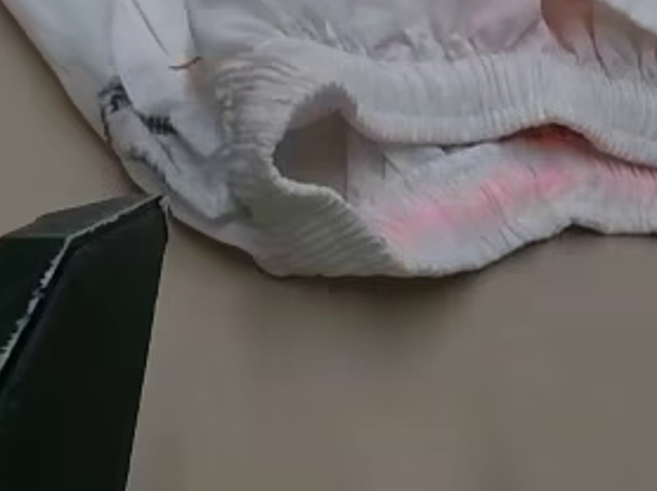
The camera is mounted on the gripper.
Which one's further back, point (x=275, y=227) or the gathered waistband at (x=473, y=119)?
The gathered waistband at (x=473, y=119).

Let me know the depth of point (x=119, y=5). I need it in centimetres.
23.6 cm.

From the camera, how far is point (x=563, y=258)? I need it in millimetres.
248 mm.

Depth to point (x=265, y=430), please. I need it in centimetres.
19.2 cm.

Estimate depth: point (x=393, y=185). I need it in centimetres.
22.4 cm.

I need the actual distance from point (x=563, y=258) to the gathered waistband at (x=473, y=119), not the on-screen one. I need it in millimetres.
45 mm.

